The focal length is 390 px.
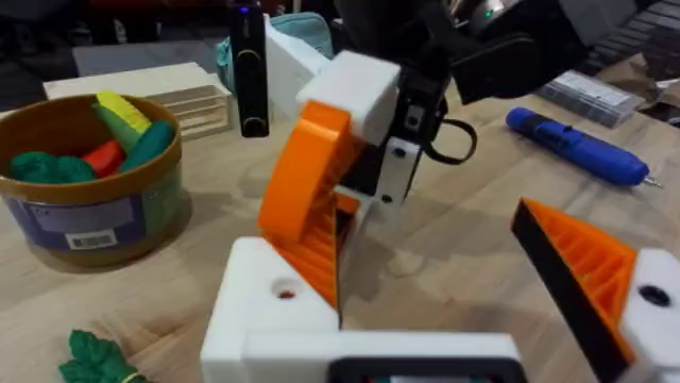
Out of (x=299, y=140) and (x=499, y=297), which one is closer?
(x=299, y=140)

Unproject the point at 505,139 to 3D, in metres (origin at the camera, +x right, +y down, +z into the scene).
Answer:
(0.266, -0.088, 0.612)

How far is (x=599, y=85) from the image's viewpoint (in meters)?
0.763

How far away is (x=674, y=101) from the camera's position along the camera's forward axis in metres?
1.129

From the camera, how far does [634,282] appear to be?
0.115 metres

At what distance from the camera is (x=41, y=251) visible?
0.333m

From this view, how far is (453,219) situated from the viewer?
1.451 feet

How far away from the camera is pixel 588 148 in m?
0.552

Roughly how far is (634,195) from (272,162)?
49.9 centimetres

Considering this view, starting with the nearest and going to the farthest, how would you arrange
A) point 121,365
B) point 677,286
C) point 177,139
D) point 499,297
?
point 677,286
point 121,365
point 177,139
point 499,297

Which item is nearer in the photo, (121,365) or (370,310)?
(121,365)

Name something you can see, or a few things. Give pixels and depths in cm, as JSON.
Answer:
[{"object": "white holder", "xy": [270, 309], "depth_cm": 9.9}]

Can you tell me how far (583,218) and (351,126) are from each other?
450 mm

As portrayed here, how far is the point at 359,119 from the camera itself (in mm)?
147

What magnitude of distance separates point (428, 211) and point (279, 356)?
0.382 m

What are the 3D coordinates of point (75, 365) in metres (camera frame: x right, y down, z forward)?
(-0.169, 0.110, 0.250)

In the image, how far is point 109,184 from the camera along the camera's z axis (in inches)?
10.80

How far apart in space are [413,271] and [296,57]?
0.729ft
